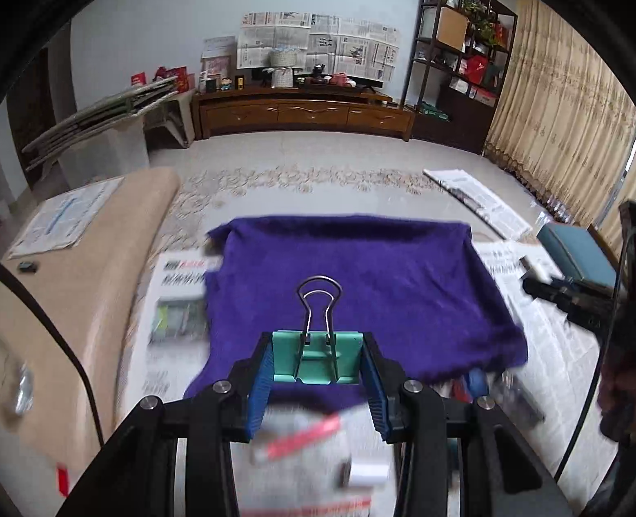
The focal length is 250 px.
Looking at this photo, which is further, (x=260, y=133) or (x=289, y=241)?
(x=260, y=133)

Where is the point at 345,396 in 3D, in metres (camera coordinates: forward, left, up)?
(0.176, -0.022, -0.108)

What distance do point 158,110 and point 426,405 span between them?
2165 mm

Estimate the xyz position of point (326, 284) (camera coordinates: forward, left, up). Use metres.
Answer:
(0.283, -0.010, -0.029)

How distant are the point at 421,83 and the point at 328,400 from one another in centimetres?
269.7

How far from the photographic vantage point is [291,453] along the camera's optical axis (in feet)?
0.526

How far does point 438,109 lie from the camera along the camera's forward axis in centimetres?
202.2

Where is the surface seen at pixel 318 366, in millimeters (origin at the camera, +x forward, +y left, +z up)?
(107, 0, -49)

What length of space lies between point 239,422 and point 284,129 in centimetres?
209.4

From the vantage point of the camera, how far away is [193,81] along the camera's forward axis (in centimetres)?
156.4

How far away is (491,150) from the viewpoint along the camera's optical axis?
2119 mm

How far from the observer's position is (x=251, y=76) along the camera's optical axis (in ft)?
5.138

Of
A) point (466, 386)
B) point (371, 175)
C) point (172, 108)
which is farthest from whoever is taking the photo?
point (172, 108)

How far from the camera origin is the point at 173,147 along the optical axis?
162.1cm

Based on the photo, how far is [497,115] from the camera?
1.853m

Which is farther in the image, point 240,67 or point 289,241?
point 240,67

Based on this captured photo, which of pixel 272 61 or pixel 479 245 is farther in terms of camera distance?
pixel 272 61

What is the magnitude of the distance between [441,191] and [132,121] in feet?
4.626

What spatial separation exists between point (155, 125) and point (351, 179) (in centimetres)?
183.0

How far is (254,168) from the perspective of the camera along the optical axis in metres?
0.480

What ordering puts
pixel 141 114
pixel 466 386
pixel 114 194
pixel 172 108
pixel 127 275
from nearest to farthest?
pixel 466 386 < pixel 127 275 < pixel 114 194 < pixel 141 114 < pixel 172 108

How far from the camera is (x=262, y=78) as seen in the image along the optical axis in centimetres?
157.8

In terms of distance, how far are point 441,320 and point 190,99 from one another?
82.15 inches
